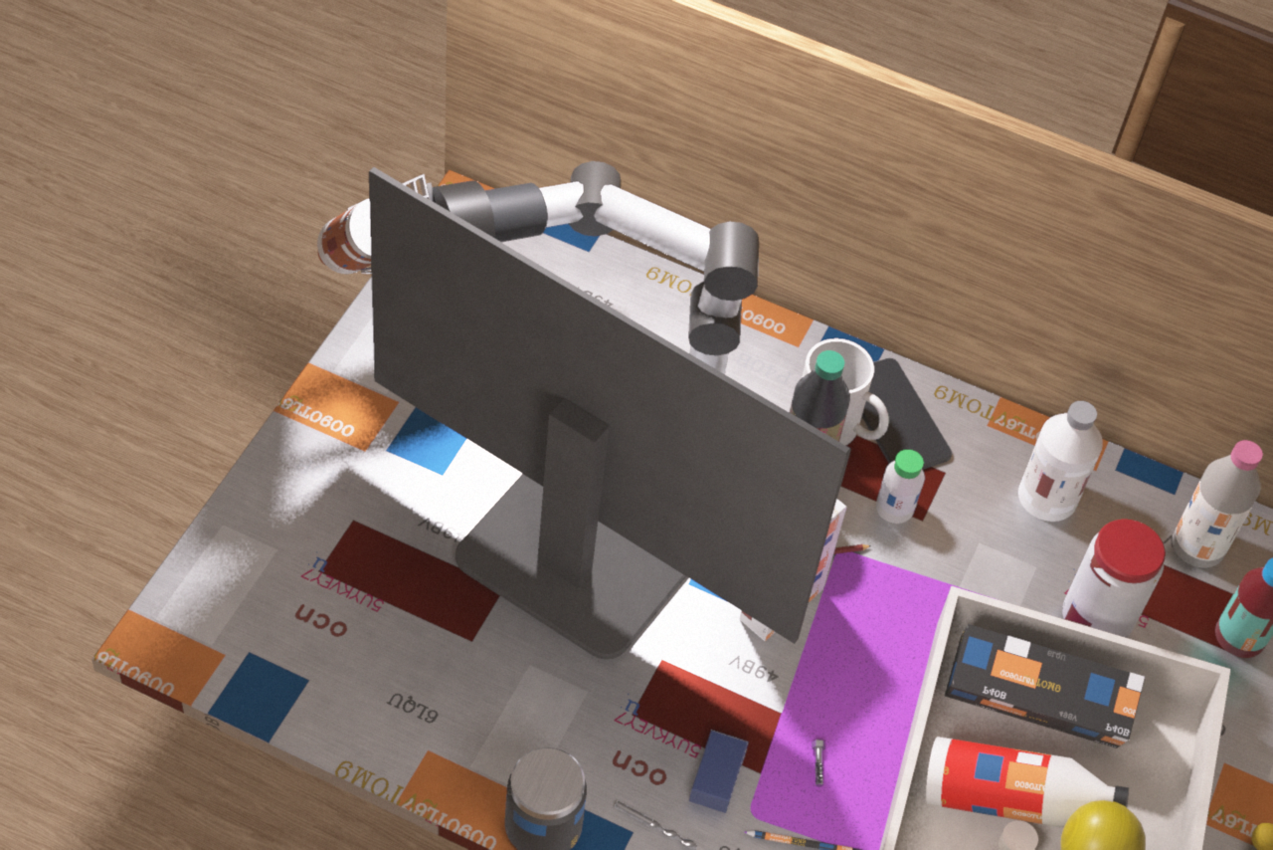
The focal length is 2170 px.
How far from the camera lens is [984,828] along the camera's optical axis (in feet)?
7.269

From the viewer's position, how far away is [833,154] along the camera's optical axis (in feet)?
7.844

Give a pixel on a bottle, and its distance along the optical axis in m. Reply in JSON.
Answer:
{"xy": [1012, 782], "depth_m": 2.156}

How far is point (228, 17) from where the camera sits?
4112 millimetres

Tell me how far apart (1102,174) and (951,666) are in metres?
0.542

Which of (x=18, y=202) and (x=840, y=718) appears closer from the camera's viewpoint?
(x=840, y=718)

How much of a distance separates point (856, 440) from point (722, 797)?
502 millimetres

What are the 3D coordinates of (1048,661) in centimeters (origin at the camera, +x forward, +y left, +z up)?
(224.4, -42.5, -24.4)

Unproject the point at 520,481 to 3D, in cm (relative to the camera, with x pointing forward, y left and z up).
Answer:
(241.4, 12.9, -6.2)

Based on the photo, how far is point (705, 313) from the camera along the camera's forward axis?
2315 mm

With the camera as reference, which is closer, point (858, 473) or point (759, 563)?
point (759, 563)

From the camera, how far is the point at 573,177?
7.873ft

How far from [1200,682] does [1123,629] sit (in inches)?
3.86

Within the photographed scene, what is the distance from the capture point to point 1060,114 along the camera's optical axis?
4.138 meters

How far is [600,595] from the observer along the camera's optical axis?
91.93 inches

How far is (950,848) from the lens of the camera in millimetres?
2200

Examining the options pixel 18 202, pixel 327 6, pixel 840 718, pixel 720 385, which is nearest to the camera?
pixel 720 385

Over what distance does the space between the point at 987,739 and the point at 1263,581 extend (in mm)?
334

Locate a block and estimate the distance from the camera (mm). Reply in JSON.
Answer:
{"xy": [718, 771], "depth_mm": 2202}
